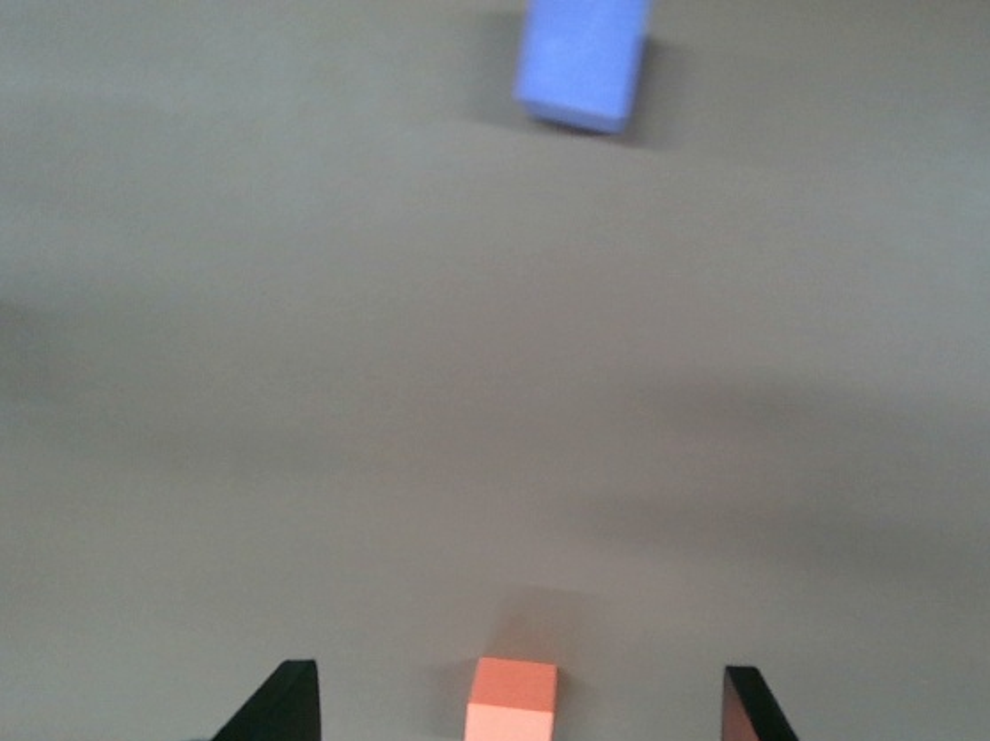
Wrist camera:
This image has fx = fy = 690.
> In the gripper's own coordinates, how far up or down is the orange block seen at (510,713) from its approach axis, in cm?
The gripper should go 17.9 centimetres down.
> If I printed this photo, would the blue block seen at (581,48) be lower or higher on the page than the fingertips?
In the photo, the blue block seen at (581,48) appears higher than the fingertips.
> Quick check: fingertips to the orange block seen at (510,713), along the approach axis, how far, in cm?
Something like 30.3 centimetres.
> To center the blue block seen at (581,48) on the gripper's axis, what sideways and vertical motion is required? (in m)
You'd move 0.018 metres to the right and 0.236 metres up.
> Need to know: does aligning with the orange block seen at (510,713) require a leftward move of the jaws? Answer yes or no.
yes
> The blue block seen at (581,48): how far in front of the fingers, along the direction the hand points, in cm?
About 22.6 centimetres along the axis.
